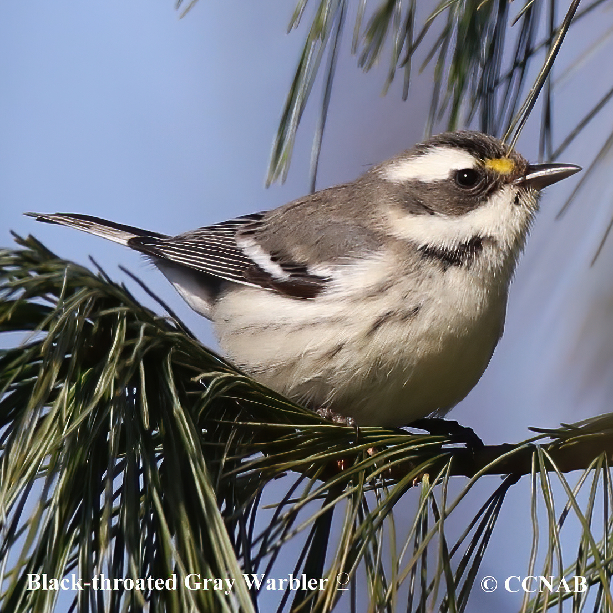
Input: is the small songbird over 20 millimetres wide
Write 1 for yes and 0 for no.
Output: 1
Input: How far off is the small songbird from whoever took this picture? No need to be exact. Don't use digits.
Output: two hundred forty-three millimetres
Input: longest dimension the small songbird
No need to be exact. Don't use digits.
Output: one hundred thirteen millimetres
